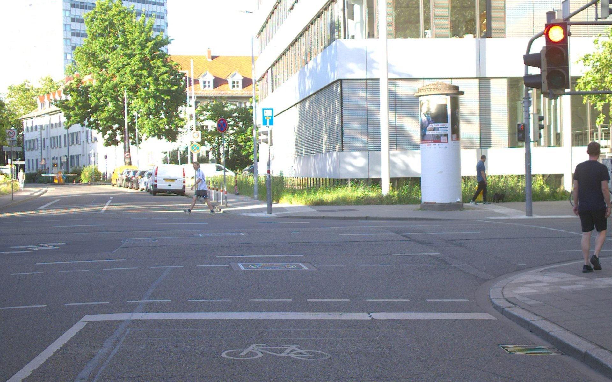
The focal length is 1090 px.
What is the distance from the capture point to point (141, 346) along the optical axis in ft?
31.5

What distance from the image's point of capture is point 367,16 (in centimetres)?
4791

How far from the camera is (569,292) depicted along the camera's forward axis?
1321 cm

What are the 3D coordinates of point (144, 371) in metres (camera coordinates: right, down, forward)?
(-1.23, 1.42, 8.46)

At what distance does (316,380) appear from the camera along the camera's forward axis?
26.5 ft

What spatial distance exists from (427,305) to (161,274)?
473cm

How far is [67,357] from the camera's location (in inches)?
358

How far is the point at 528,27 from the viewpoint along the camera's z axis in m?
47.8

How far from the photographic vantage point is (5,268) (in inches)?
700

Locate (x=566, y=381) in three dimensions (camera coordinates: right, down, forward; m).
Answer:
(1.98, 1.46, 8.22)

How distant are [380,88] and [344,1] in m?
4.82

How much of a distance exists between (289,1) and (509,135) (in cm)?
3001

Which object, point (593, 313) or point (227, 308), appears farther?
point (227, 308)

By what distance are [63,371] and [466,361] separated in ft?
10.6

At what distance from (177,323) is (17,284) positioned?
16.8 feet

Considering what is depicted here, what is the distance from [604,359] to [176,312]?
15.8 feet

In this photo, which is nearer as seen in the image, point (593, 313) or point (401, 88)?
point (593, 313)

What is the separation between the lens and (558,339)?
10.1 meters

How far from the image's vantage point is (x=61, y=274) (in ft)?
53.3

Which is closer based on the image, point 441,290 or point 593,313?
point 593,313

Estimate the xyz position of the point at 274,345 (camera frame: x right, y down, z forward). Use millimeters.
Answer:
(-263, 1391, 9628)

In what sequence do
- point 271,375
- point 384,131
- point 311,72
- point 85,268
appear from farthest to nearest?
point 311,72, point 384,131, point 85,268, point 271,375

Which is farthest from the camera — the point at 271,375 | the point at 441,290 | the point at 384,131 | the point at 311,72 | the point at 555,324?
the point at 311,72
